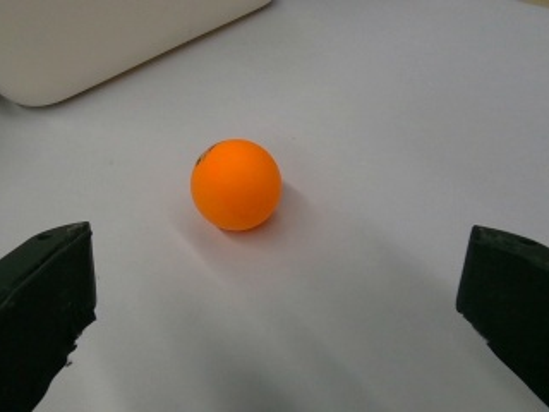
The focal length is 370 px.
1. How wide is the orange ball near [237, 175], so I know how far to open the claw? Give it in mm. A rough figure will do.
38 millimetres
